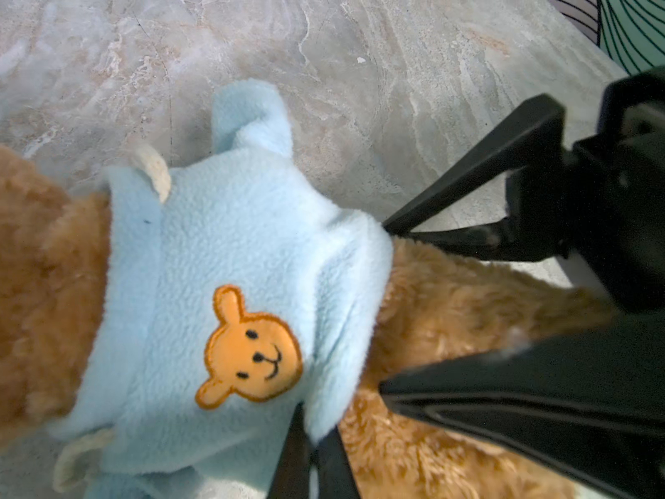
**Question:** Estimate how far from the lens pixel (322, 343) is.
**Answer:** Depth: 8 cm.

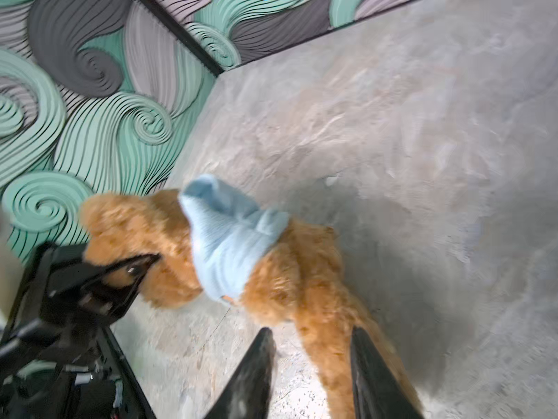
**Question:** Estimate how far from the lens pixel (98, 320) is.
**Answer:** Depth: 24 cm.

